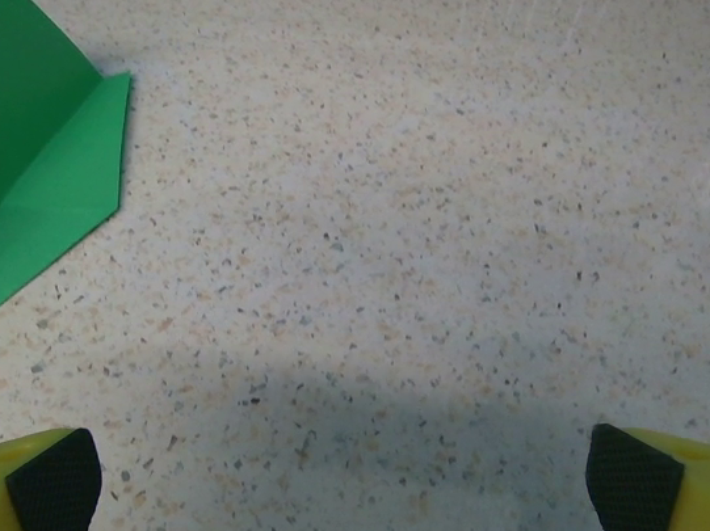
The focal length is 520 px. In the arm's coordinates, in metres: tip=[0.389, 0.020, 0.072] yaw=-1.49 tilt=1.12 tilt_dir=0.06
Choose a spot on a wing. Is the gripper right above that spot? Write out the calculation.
Wing: at (7, 181)
Spot straight below the gripper: (335, 529)
Error right in the image ≈ -0.140 m
Error up in the image ≈ 0.132 m
Image right, in the arm's axes = (cos(yaw), sin(yaw)) = (cos(-1.49), sin(-1.49)) = (0.081, -0.997)
Image up, in the arm's axes = (-sin(yaw), cos(yaw)) = (0.997, 0.081)
Move = error right · image right + error up · image up = -0.140 · (0.081, -0.997) + 0.132 · (0.997, 0.081) = (0.120, 0.150) m
Goal = tip + move = (0.389, 0.020) + (0.120, 0.150) = (0.509, 0.170) m
Distance to move = √(0.120² + 0.150²) = 0.192 m
Lined up (within 0.02 m)? 0.192 ≥ 0.02, so no
